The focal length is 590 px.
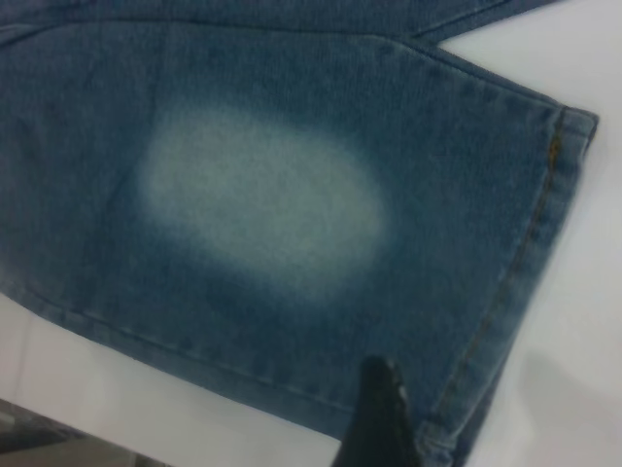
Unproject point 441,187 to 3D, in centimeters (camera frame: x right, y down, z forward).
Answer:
(7.1, -2.7, 30.8)

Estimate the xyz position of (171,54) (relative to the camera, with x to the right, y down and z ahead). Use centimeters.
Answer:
(-8.8, -12.0, 39.0)

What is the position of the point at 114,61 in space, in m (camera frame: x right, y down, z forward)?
(-0.132, -0.122, 0.411)

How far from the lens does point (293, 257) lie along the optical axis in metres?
0.34

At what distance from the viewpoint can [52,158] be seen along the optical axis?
427 mm

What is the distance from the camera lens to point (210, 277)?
0.36 meters

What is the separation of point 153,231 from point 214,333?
8.2cm

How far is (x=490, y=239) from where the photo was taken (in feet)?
0.96

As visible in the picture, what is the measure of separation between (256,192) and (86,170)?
0.449 feet

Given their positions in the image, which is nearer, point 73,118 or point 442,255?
point 442,255

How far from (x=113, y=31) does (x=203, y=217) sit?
15.6 cm

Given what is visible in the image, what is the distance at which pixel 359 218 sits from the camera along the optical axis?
32.5cm

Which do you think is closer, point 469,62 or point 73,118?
point 469,62

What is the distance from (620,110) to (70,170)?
1.123 feet

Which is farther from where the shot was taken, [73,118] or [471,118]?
[73,118]

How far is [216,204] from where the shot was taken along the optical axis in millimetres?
365

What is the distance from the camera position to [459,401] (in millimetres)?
289

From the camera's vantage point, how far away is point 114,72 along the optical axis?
1.347 ft

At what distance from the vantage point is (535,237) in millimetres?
286

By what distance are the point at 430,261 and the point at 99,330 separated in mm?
222

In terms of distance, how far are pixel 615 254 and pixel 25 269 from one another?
0.38m
